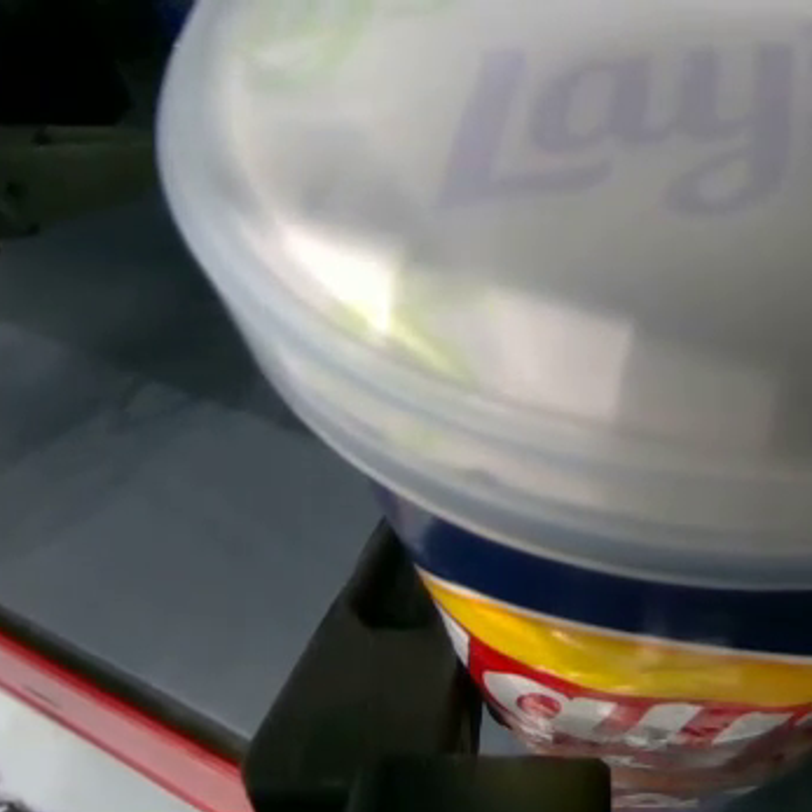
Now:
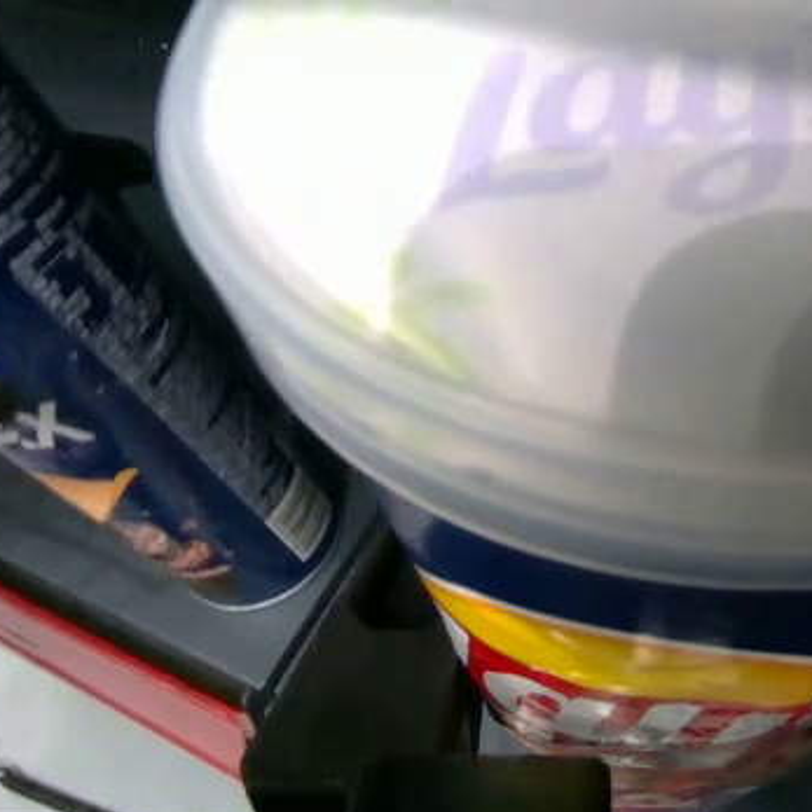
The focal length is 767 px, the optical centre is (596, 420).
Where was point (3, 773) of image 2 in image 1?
[7, 808]
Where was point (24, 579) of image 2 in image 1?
[44, 634]
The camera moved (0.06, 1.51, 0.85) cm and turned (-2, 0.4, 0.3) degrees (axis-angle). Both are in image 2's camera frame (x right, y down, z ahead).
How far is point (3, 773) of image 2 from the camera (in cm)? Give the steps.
Match in image 1: (7, 808)
Lens distortion: small
With the camera's turn undone = (7, 808) rotated by (2, -0.4, -0.3) degrees = (10, 780)
Shift in x = 10 - 3 = 7 px, too small to triangulate
Depth: about 113.7 cm
